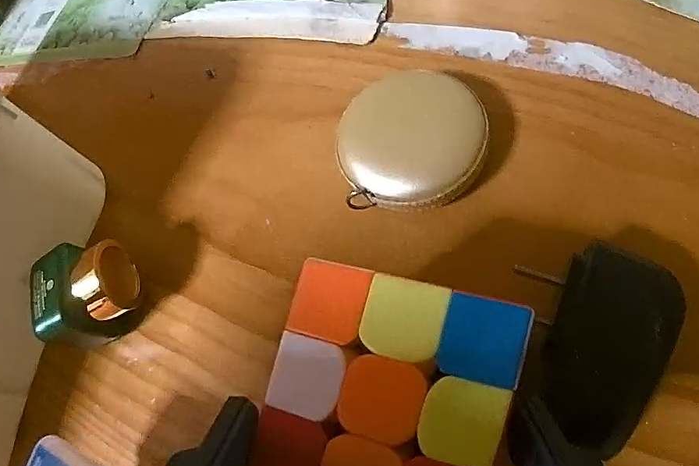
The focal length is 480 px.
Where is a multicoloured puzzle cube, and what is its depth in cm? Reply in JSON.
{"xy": [398, 396], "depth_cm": 9.8}
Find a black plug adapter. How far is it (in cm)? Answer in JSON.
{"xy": [616, 345], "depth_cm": 11.8}
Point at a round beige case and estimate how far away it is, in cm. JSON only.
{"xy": [413, 142], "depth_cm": 15.7}
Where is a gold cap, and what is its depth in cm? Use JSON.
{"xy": [83, 290], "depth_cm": 15.9}
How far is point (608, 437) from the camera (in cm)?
11.6
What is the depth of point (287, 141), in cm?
18.8
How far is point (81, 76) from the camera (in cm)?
24.8
